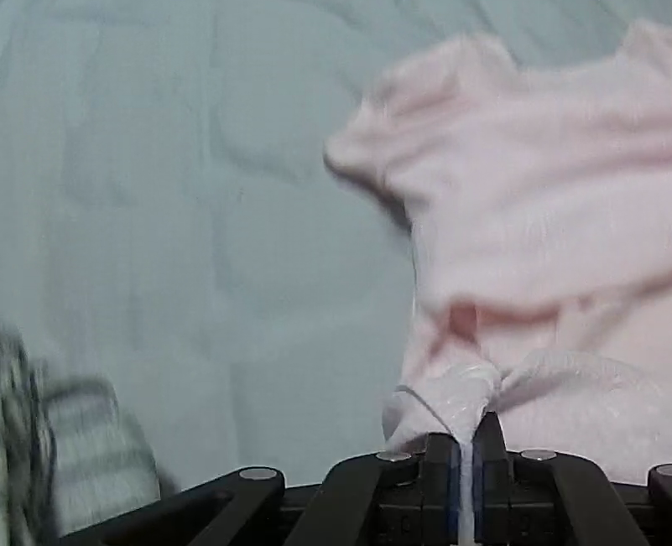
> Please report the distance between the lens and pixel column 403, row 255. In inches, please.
Approx. 15.2 in
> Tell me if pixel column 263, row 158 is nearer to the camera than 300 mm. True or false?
False
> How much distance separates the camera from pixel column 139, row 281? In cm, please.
Approx. 40.0 cm
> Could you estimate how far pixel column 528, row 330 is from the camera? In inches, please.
Approx. 12.5 in
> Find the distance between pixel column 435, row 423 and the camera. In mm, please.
Approx. 132 mm
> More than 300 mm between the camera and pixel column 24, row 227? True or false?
True
